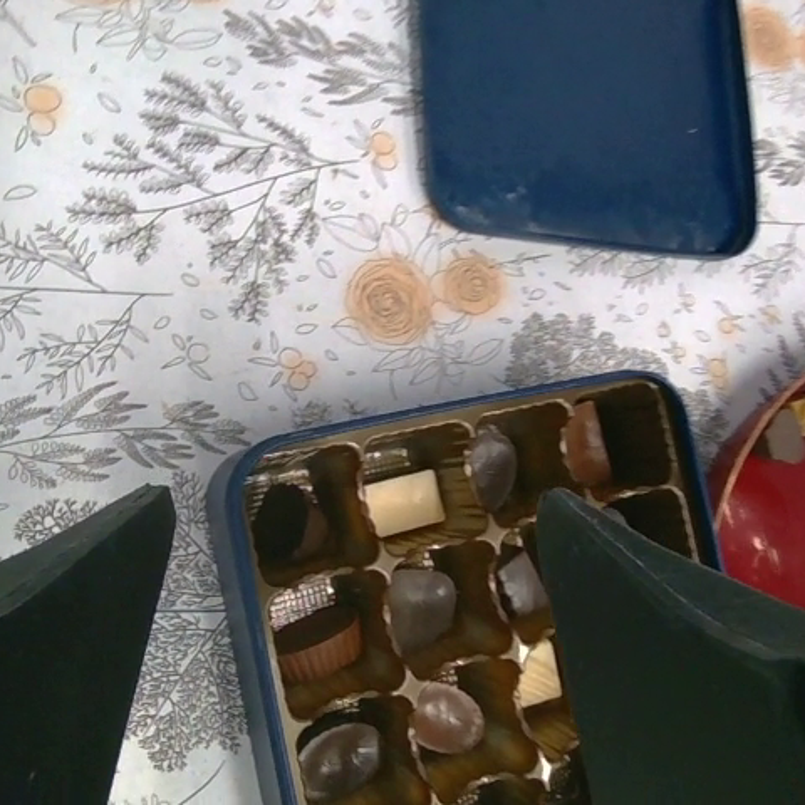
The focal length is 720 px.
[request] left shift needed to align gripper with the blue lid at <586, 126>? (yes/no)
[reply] No.
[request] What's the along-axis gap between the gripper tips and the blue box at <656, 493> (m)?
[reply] 0.077 metres.
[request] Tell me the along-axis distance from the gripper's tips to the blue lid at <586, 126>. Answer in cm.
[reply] 25.3 centimetres.
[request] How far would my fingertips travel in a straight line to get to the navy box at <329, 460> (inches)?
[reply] 4.3 inches.
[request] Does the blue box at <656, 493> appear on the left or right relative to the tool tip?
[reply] Right.
